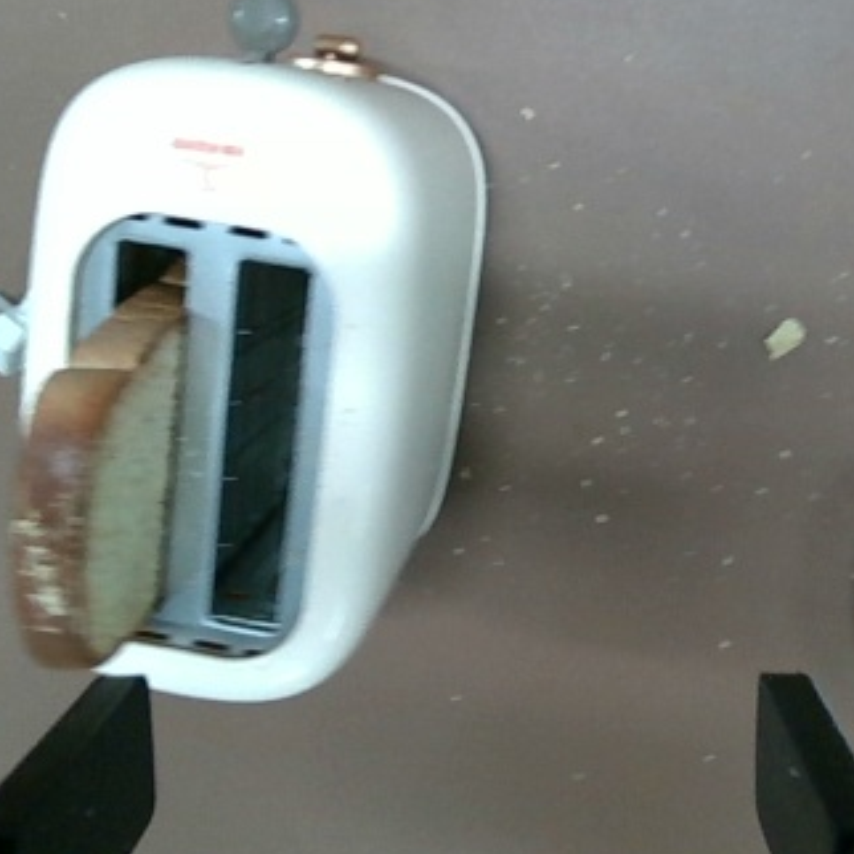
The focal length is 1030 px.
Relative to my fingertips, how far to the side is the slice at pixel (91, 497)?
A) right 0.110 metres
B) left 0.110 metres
B) left 0.110 metres
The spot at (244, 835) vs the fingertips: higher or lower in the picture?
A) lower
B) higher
A) lower
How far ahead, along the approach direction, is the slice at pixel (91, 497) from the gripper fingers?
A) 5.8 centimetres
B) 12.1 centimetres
B) 12.1 centimetres
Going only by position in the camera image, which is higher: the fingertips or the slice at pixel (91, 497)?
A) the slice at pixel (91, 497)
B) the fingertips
A) the slice at pixel (91, 497)
